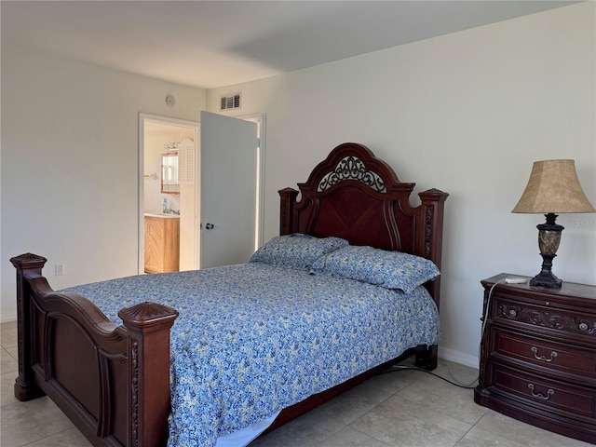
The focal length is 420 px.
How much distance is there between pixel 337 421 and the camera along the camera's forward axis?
2357 mm

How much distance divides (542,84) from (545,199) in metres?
0.95

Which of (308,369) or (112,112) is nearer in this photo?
(308,369)

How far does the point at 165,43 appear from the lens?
11.6 feet

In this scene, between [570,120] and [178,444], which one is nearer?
[178,444]

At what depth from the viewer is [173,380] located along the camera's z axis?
152cm

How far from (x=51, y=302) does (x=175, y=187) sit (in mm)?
4980

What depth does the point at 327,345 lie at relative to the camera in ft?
6.98

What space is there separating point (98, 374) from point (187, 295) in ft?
2.22

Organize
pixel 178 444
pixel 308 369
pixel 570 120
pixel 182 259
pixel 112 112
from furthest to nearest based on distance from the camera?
pixel 182 259 → pixel 112 112 → pixel 570 120 → pixel 308 369 → pixel 178 444

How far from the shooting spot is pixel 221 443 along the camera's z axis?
1.70 m

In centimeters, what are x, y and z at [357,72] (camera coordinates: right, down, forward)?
(53, -136, 376)

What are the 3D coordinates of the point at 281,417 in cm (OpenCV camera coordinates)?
(-8, 94, 203)

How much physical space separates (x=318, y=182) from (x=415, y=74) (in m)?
1.23

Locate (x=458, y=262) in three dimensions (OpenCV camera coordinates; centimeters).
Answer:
(124, 30, 323)

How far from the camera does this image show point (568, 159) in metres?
2.50

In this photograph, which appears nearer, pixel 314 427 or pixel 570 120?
pixel 314 427

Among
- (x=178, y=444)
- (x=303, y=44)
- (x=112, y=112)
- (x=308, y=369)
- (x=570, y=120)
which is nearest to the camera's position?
(x=178, y=444)

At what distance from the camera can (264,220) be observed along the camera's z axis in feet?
15.0

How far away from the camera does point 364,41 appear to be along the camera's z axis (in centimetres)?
338

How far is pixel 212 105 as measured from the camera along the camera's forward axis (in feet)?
17.0

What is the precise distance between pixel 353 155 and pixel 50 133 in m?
2.90

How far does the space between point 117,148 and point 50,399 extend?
2.82m
